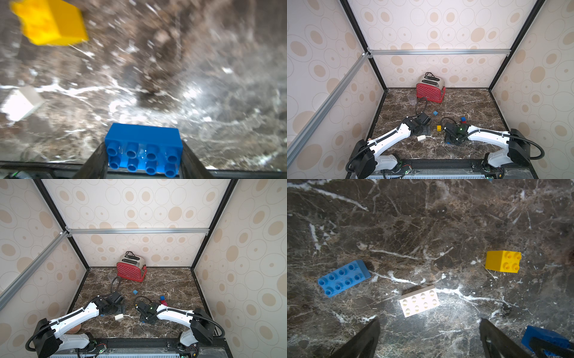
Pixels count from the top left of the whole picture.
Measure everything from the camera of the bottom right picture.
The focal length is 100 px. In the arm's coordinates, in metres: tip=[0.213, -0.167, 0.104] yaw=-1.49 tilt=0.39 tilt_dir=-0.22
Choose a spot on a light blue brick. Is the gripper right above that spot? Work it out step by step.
Light blue brick: at (343, 278)
Going straight down, the gripper lands at: (424, 295)
Gap right in the image ≈ -0.125 m
Gap up in the image ≈ 0.031 m
Image right, in the arm's axes = (cos(yaw), sin(yaw)) = (cos(-1.49), sin(-1.49)) = (0.081, -0.997)
Image up, in the arm's axes = (-sin(yaw), cos(yaw)) = (0.997, 0.081)
Move = gap right × image right + gap up × image up = -0.125 × (0.081, -0.997) + 0.031 × (0.997, 0.081) = (0.021, 0.127) m
Goal = tip + move = (0.213, -0.167) + (0.021, 0.127) = (0.234, -0.040) m
Length of the move = √(0.021² + 0.127²) = 0.129 m
Lined up (within 0.02 m)? 0.129 ≥ 0.02, so no
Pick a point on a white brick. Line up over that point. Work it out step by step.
White brick: at (419, 300)
Going straight down, the gripper lands at: (424, 295)
Gap right in the image ≈ -0.009 m
Gap up in the image ≈ -0.008 m
Image right, in the arm's axes = (cos(yaw), sin(yaw)) = (cos(-1.49), sin(-1.49)) = (0.081, -0.997)
Image up, in the arm's axes = (-sin(yaw), cos(yaw)) = (0.997, 0.081)
Move = gap right × image right + gap up × image up = -0.009 × (0.081, -0.997) + (-0.008) × (0.997, 0.081) = (-0.009, 0.008) m
Goal = tip + move = (0.213, -0.167) + (-0.009, 0.008) = (0.204, -0.159) m
Length of the move = √((-0.009)² + 0.008²) = 0.012 m
Lined up already (within 0.02 m)? 0.012 < 0.02, so yes
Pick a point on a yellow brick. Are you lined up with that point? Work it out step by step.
Yellow brick: at (503, 261)
Going straight down, the gripper lands at: (424, 295)
Gap right in the image ≈ 0.124 m
Gap up in the image ≈ 0.054 m
Image right, in the arm's axes = (cos(yaw), sin(yaw)) = (cos(-1.49), sin(-1.49)) = (0.081, -0.997)
Image up, in the arm's axes = (-sin(yaw), cos(yaw)) = (0.997, 0.081)
Move = gap right × image right + gap up × image up = 0.124 × (0.081, -0.997) + 0.054 × (0.997, 0.081) = (0.064, -0.119) m
Goal = tip + move = (0.213, -0.167) + (0.064, -0.119) = (0.277, -0.286) m
Length of the move = √(0.064² + (-0.119)²) = 0.135 m
Lined up (within 0.02 m)? 0.135 ≥ 0.02, so no
